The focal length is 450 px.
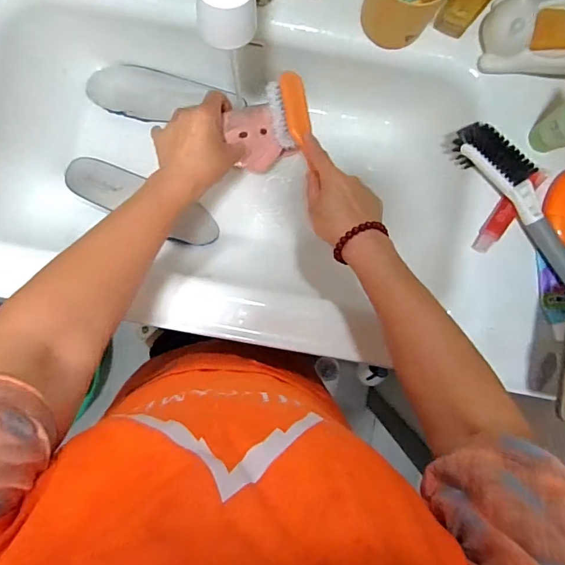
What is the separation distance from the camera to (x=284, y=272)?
613mm

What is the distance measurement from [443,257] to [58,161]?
588 millimetres

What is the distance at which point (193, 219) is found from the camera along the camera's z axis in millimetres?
657

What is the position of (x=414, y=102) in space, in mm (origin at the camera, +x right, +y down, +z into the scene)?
(180, -252, 606)

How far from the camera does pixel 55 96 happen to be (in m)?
0.638

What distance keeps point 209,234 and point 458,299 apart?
0.351 metres

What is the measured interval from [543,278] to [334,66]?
1.301 ft

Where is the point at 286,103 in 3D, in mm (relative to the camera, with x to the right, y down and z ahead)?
(4, -225, 542)

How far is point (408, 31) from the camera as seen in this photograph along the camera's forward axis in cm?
51.1

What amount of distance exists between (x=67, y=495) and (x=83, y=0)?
2.102 ft

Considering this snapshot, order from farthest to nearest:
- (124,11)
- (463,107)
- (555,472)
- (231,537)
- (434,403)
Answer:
1. (124,11)
2. (463,107)
3. (434,403)
4. (555,472)
5. (231,537)

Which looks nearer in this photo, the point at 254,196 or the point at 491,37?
the point at 491,37

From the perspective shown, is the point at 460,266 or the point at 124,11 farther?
the point at 124,11

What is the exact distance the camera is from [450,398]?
1.251ft

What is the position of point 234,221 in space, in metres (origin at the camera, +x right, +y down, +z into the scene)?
(-0.074, -0.096, 0.669)

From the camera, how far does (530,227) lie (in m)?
0.520

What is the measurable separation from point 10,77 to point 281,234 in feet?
1.408

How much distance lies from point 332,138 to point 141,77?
1.073 feet

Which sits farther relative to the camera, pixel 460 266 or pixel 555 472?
pixel 460 266

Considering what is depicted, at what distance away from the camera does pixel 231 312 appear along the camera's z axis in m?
0.569

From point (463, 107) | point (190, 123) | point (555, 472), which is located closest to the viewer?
point (555, 472)

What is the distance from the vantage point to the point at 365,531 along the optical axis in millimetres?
236

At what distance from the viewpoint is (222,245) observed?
641 mm
